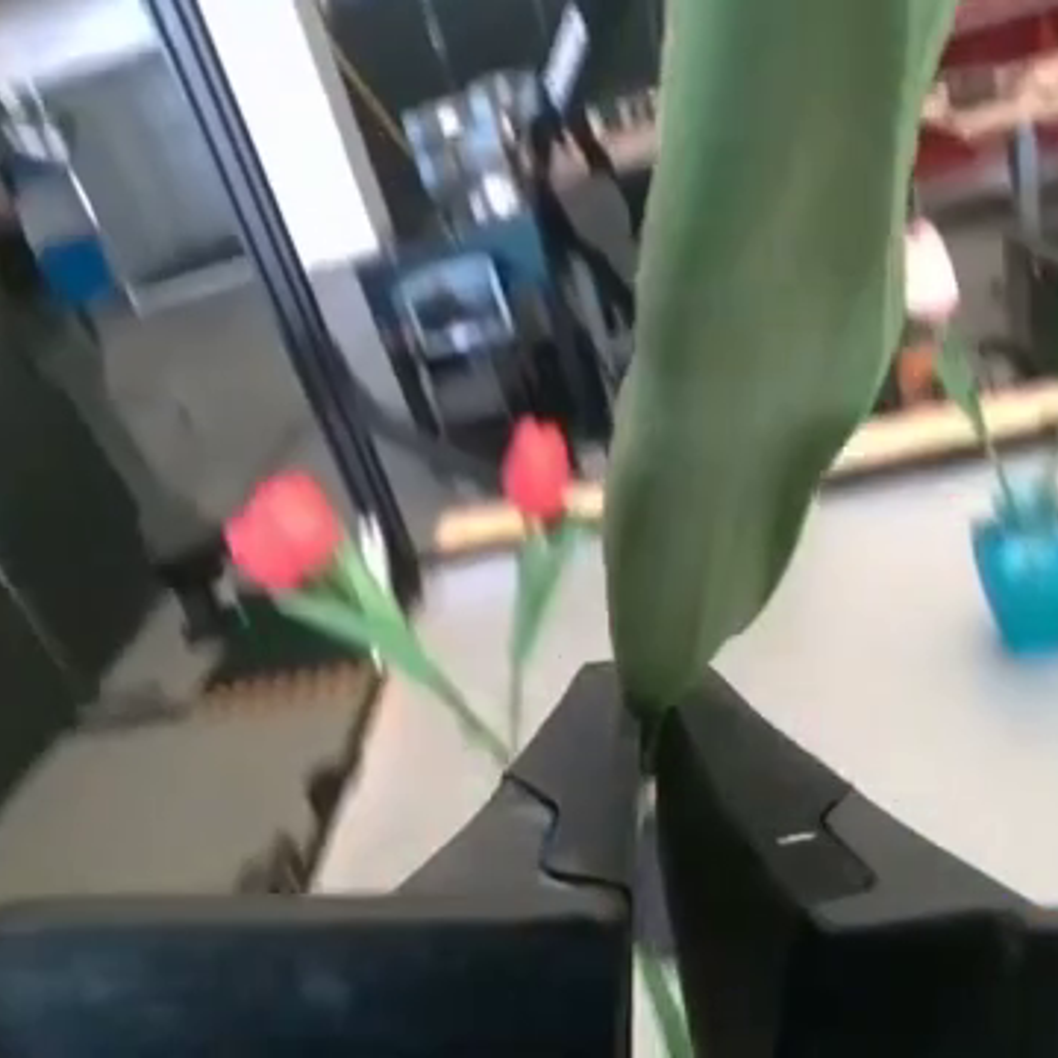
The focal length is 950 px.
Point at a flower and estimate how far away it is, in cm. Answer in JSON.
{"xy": [283, 530], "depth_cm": 51.1}
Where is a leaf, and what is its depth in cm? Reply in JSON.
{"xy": [800, 77], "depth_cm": 8.2}
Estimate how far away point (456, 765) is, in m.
0.78
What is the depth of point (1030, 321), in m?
2.51
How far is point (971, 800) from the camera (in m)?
0.61
